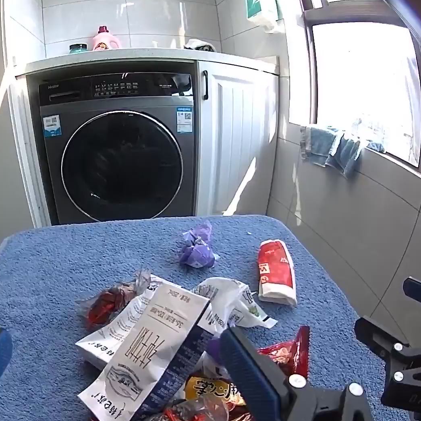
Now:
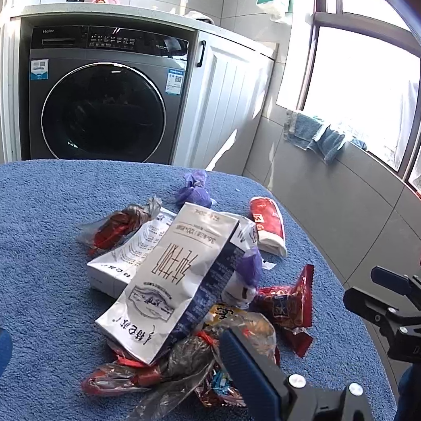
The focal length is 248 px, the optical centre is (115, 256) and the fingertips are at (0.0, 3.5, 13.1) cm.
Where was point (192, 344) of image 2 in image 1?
out of view
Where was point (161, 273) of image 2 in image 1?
[132, 356]
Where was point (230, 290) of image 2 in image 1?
[207, 366]
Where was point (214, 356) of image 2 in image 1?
out of view
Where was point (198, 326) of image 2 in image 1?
[169, 403]
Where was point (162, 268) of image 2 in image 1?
[133, 352]
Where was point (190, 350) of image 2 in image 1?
out of view
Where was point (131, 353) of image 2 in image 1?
out of view
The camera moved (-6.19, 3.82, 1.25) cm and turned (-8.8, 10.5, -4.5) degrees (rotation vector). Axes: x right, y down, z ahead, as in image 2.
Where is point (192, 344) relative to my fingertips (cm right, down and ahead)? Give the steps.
Same point in image 1: out of view, so can't triangulate
Depth by eye ~ 15.9 cm
Right of the camera ~ 5.3 cm
Down from the camera ~ 6.1 cm
From the fingertips = (right, down, depth) - fingertips = (5.3, 6.1, 15.9) - (0.0, 3.5, 13.1) = (5.3, 2.6, 2.8) cm
Between the fingers? no
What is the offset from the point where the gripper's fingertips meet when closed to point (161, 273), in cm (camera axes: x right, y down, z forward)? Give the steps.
Same point in image 1: (132, 356)
Lens distortion: small
Without the rotation = (132, 356) rotated by (8.8, -10.5, 4.5) degrees = (80, 314)
Disparity in x = 80 - 161 = -81 px
Pixels from centre = 80 - 115 = -35 px
Depth = (focal length * move right - pixels from centre * move ahead) / disparity = (248 * (-6.19) - (-35) * 1.25) / (-81) = (-1535.12 - (-43.75)) / (-81) = -1491.37 / (-81) = 18.4 cm
Right of the camera = (x - centre x) * depth / focal length = (161 - 115) * 18.4 / 248 = 3.4 cm
Down from the camera = (y - centre y) * depth / focal length = (273 - 256) * 18.4 / 248 = 1.3 cm
From the fingertips = (right, down, depth) - fingertips = (3.4, 1.3, 18.4) - (0.0, 3.5, 13.1) = (3.4, -2.2, 5.3) cm
Between the fingers? no
